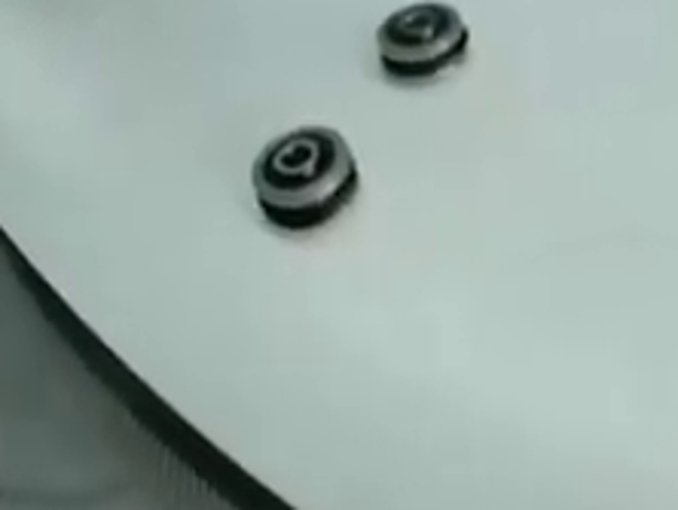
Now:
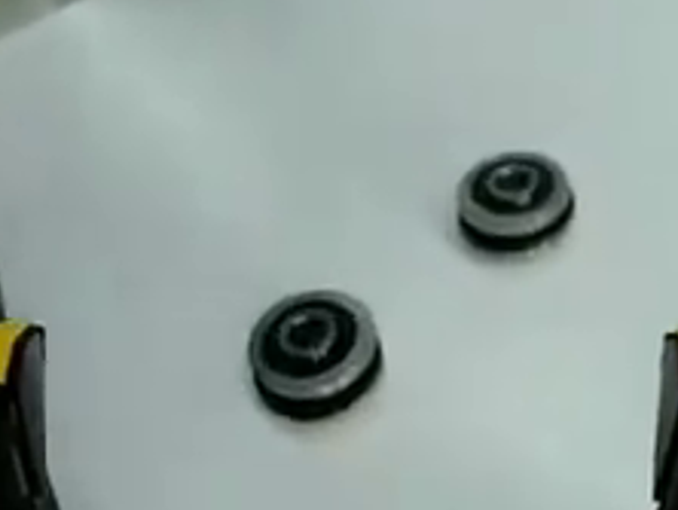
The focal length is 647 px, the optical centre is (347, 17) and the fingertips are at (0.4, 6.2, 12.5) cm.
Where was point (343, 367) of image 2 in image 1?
[329, 176]
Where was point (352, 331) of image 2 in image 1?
[330, 149]
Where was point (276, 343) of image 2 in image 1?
[273, 168]
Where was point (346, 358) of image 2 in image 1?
[330, 169]
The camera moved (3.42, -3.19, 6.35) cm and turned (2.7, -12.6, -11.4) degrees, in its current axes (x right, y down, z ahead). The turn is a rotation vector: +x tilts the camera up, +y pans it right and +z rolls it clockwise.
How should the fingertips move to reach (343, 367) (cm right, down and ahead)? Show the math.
Same point in image 1: (329, 176)
Lens distortion: too large to triangulate
Depth ≈ 17.2 cm
Right of the camera ≈ -0.1 cm
Down from the camera ≈ 10.4 cm
Offset = (right, down, depth) - fingertips = (-0.1, 10.4, 17.2) - (0.4, 6.2, 12.5) = (-0.5, 4.2, 4.7) cm
Between the fingers? no
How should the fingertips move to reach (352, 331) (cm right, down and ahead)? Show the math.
Same point in image 1: (330, 149)
Lens distortion: too large to triangulate
Depth ≈ 18.3 cm
Right of the camera ≈ 0.2 cm
Down from the camera ≈ 9.7 cm
Offset = (right, down, depth) - fingertips = (0.2, 9.7, 18.3) - (0.4, 6.2, 12.5) = (-0.2, 3.5, 5.8) cm
Between the fingers? no
